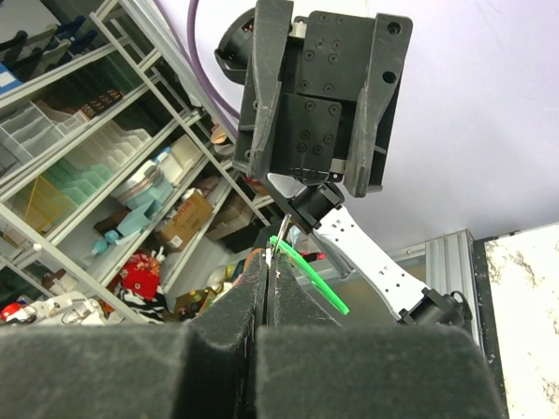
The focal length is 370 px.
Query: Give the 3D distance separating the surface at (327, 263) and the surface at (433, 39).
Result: ~62.0 cm
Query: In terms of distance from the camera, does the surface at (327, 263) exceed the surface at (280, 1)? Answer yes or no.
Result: Yes
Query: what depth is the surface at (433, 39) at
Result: ~57.5 cm
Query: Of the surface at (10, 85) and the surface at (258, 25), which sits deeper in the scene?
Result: The surface at (10, 85)
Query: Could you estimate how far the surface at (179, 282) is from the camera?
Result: ~247.2 cm
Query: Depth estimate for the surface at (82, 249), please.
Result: ~221.6 cm
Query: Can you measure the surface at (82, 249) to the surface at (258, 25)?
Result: ~234.9 cm
